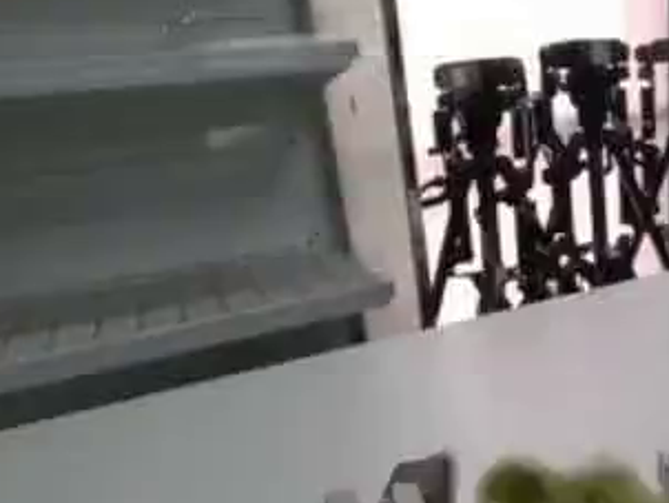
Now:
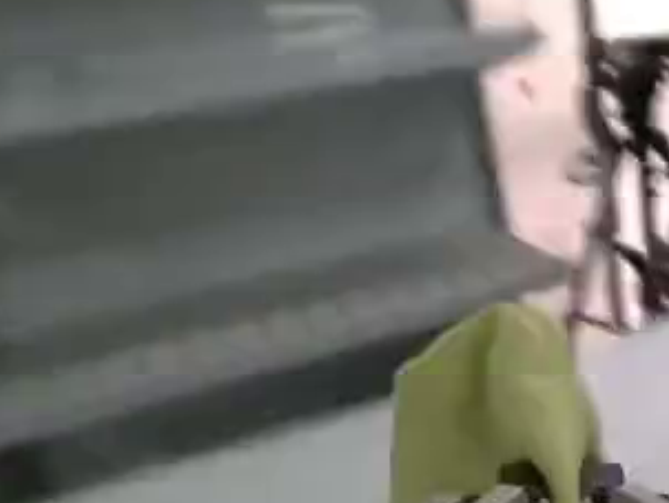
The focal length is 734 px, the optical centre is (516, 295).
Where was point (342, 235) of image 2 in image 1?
[170, 247]
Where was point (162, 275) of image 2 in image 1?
out of view
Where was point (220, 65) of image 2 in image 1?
[38, 63]
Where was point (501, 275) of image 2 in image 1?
[330, 293]
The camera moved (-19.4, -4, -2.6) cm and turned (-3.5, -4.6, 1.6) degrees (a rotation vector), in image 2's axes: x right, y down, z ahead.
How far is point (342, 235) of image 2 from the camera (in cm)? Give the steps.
Same point in image 1: (170, 247)
Lens distortion: small
Without the rotation = (170, 247) rotated by (3.5, 4.6, -1.6) degrees = (236, 213)
Parallax in x = 236 - 342 = -106 px
Pixels from centre = 236 - 516 = -280 px
Depth = (focal length * move right - pixels from centre * move ahead) / parallax = (734 * (-19.4) - (-280) * (-2.6)) / (-106) = (-14239.6 - 728) / (-106) = -14967.6 / (-106) = 141.2 cm
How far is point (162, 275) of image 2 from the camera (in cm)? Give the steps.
Same point in image 1: out of view, so can't triangulate
Estimated depth: about 128.6 cm
